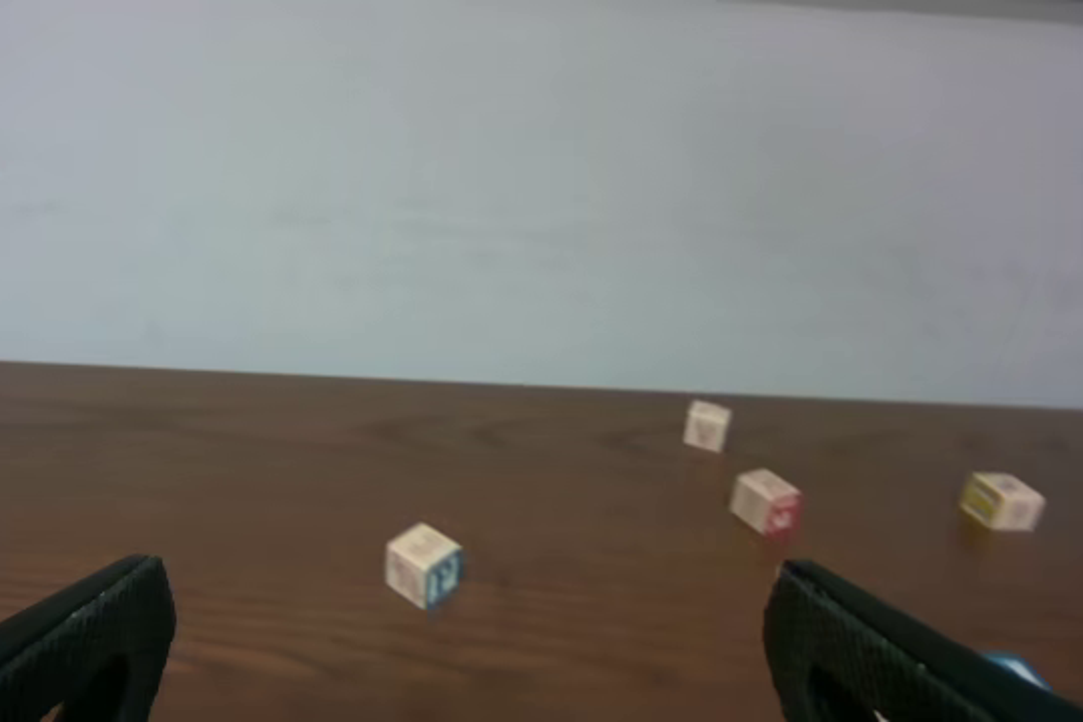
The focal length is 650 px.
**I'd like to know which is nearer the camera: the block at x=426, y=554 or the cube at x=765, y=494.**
The block.

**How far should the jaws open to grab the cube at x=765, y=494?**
4.6 cm.

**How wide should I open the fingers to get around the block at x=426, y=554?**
4.7 cm.

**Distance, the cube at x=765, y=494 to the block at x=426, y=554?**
23.7 cm.

